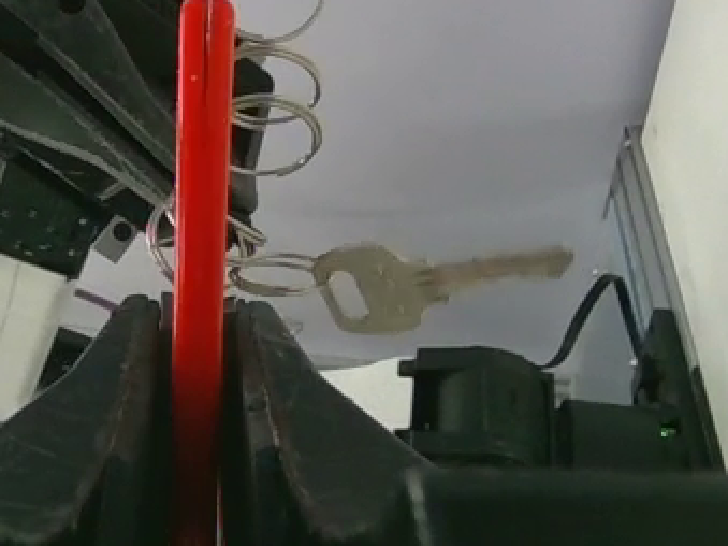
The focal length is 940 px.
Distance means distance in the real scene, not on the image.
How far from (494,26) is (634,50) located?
102 mm

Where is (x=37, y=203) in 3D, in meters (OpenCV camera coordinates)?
(-0.138, -0.029, 0.377)

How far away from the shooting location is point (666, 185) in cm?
66.0

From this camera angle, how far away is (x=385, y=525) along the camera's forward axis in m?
0.04

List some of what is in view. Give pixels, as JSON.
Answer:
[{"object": "key", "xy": [398, 282]}]

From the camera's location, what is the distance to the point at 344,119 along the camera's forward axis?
77.4 cm

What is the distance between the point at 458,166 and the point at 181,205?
2.284 feet

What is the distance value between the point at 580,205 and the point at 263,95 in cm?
57.9

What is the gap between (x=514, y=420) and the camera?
0.53 metres

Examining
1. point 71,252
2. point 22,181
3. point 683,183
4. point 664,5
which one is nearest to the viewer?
point 22,181

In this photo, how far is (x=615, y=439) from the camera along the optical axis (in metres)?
0.55

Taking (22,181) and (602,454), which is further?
(602,454)

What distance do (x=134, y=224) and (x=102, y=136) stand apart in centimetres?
6.5

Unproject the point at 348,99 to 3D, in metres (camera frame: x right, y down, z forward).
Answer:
(-0.014, -0.142, 0.761)

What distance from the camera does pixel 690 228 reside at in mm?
600

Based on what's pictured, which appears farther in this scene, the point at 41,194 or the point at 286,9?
the point at 286,9

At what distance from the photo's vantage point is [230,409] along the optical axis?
11.0cm

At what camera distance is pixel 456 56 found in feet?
2.38
